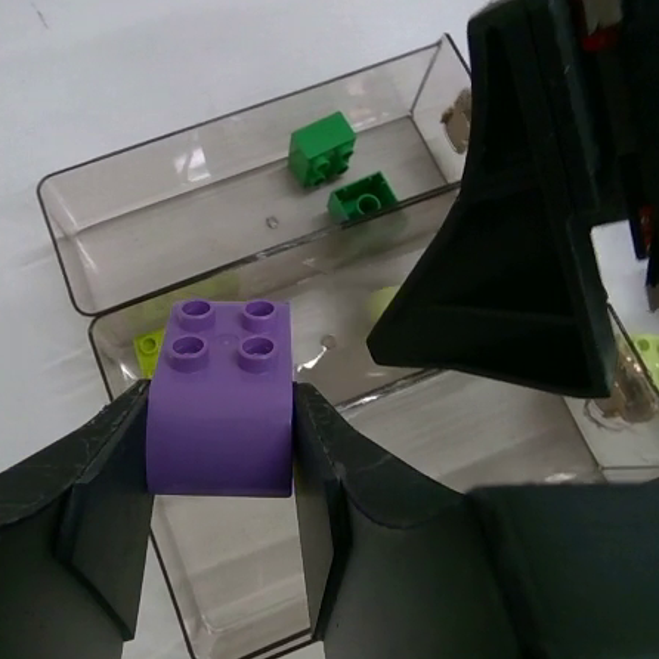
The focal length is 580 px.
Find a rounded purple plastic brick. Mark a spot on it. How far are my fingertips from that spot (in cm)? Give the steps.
Where the fingertips would meet: at (222, 393), depth ~ 14.9 cm
Rounded purple plastic brick: at (219, 374), depth ~ 12.9 cm
Ahead = object depth - fingertip depth = 12.9 - 14.9 = -2.0 cm
Right of the fingertips ~ 0.0 cm
Down from the fingertips ~ -0.6 cm
Total distance = sqrt(ahead**2 + right**2 + down**2) = sqrt((-2.0)**2 + 0.0**2 + (-0.6)**2) = 2.1 cm
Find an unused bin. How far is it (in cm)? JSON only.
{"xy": [229, 574], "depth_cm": 28.7}
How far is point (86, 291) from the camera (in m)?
0.318
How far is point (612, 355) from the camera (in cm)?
15.0
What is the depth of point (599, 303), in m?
0.144
